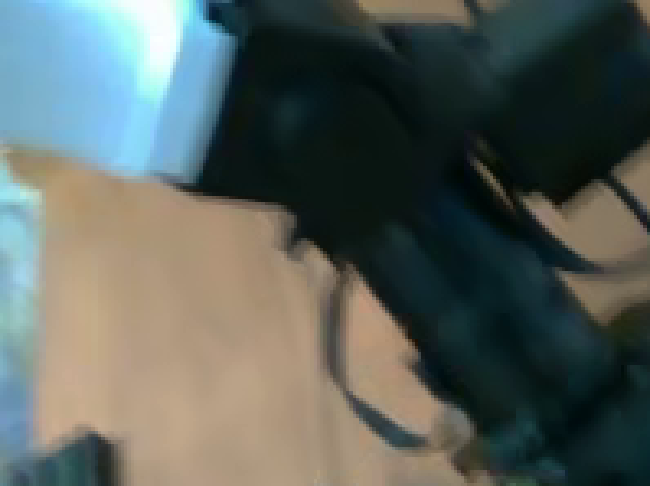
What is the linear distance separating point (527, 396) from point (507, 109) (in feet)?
0.302

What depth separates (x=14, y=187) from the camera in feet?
3.162

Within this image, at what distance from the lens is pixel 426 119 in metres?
0.315

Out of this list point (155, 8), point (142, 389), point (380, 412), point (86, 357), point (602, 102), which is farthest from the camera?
point (86, 357)

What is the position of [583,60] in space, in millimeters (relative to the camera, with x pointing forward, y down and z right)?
(328, -57, 81)

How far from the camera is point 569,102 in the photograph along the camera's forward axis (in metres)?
0.334

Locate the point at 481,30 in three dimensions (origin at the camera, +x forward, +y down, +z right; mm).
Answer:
(342, -69, 51)

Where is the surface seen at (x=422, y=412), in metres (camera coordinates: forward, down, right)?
(0.555, 0.088, 0.051)

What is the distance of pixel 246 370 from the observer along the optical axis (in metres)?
0.645

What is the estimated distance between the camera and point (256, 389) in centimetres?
62.9

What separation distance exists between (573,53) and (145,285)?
1.581 ft

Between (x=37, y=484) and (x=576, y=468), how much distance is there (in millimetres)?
406

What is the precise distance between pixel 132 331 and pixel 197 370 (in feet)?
0.265

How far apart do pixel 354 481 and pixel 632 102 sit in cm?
28.1

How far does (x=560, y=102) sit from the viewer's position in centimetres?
33.3

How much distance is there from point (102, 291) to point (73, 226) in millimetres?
105

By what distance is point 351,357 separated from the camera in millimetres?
608

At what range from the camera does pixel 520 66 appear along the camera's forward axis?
32.7 centimetres

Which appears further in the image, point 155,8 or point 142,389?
point 142,389

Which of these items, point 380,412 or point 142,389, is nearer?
point 380,412

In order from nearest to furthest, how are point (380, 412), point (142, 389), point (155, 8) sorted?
point (155, 8) < point (380, 412) < point (142, 389)

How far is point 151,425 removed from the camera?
0.652 metres
